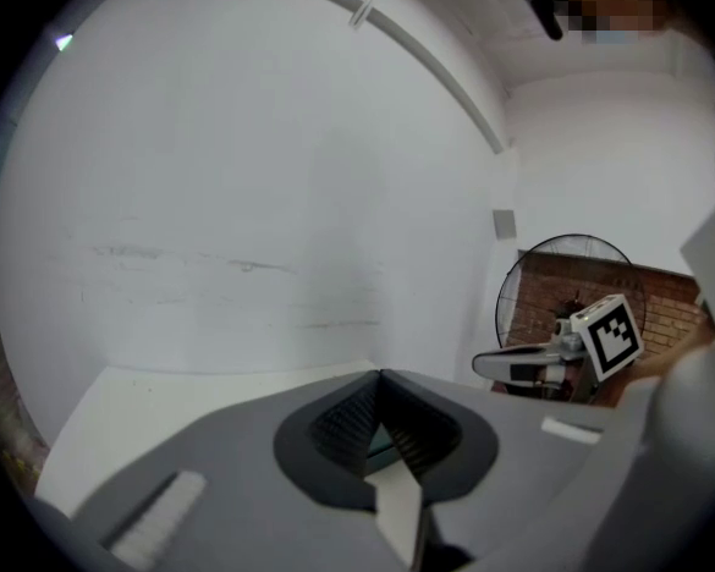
Q: Camera-to-spot at pixel [313, 337] range in cm? Number only.
A: 49.7
Q: Roughly how much farther back than the spot at pixel [482, 372] is the spot at pixel [339, 209] in cm? Number only.
A: 28.1
Q: From the camera's point of view, is the spot at pixel [301, 254] or the spot at pixel [495, 168] farther away?
A: spot at pixel [495, 168]
Q: Let me know the depth of the spot at pixel [311, 268]. Give it in cm. Number only.
A: 45.5
Q: What's the distance to the spot at pixel [302, 141] from the camera position in cm? Number only.
A: 36.6
Q: If you stretched a string from the spot at pixel [482, 372] straight to the spot at pixel [495, 168], how long would it be in cm? Number only.
A: 144.9
